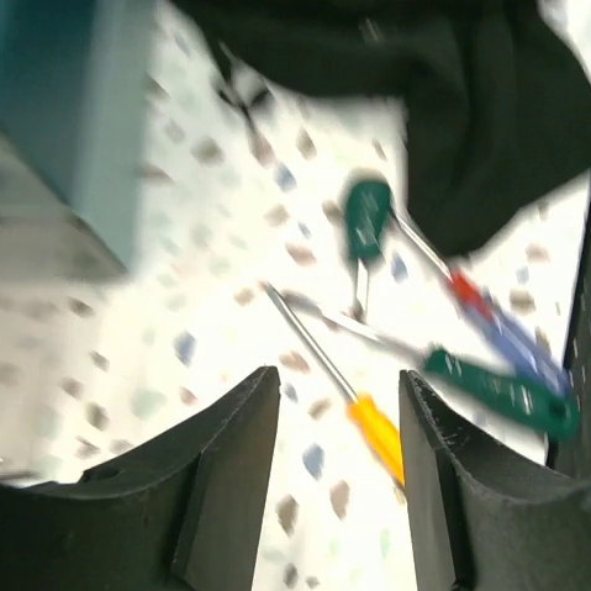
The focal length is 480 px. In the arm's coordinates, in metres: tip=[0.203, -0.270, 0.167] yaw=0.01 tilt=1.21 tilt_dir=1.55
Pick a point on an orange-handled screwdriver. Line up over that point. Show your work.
Orange-handled screwdriver: pixel (375, 434)
Spot straight below the gripper: (326, 429)
Gap right in the image ≈ 0.028 m
Gap up in the image ≈ -0.003 m
Image right, in the arm's axes = (cos(yaw), sin(yaw)) = (cos(0.01), sin(0.01)) = (1.000, 0.010)
Image up, in the arm's axes = (-sin(yaw), cos(yaw)) = (-0.010, 1.000)
Move = gap right × image right + gap up × image up = 0.028 × (1.000, 0.010) + (-0.003) × (-0.010, 1.000) = (0.028, -0.003) m
New position = tip + move = (0.203, -0.270) + (0.028, -0.003) = (0.231, -0.273) m
Distance to move = √(0.028² + (-0.003)²) = 0.028 m
Lined up before the move (within 0.02 m)? 0.028 ≥ 0.02, so no
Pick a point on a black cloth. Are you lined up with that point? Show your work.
Black cloth: pixel (455, 99)
Spot straight below the gripper: (326, 429)
Gap right in the image ≈ 0.081 m
Gap up in the image ≈ 0.217 m
Image right, in the arm's axes = (cos(yaw), sin(yaw)) = (cos(0.01), sin(0.01)) = (1.000, 0.010)
Image up, in the arm's axes = (-sin(yaw), cos(yaw)) = (-0.010, 1.000)
Move = gap right × image right + gap up × image up = 0.081 × (1.000, 0.010) + 0.217 × (-0.010, 1.000) = (0.079, 0.218) m
New position = tip + move = (0.203, -0.270) + (0.079, 0.218) = (0.282, -0.052) m
Distance to move = √(0.079² + 0.218²) = 0.232 m
Lined up (within 0.02 m)? 0.232 ≥ 0.02, so no
